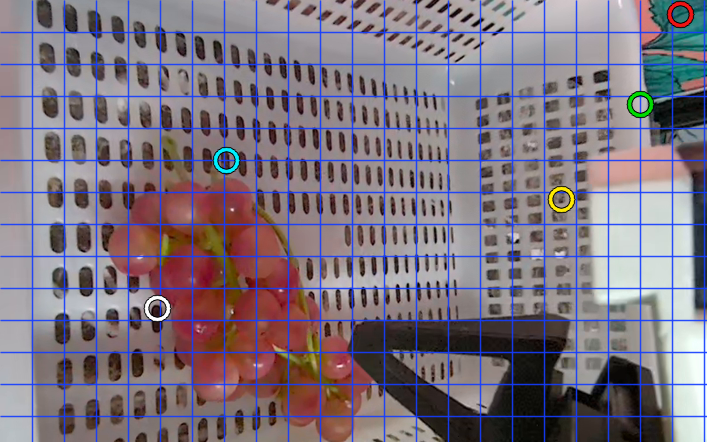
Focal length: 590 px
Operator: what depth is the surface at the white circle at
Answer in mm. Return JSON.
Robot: {"value_mm": 241}
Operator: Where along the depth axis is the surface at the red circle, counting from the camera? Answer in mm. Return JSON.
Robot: {"value_mm": 549}
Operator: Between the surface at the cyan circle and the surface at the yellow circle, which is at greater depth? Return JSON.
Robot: {"value": "surface at the yellow circle"}
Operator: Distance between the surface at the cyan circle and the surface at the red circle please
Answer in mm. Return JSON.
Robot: {"value_mm": 455}
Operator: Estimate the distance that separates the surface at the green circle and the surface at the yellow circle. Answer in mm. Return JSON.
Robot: {"value_mm": 64}
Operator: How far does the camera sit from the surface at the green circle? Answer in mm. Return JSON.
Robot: {"value_mm": 359}
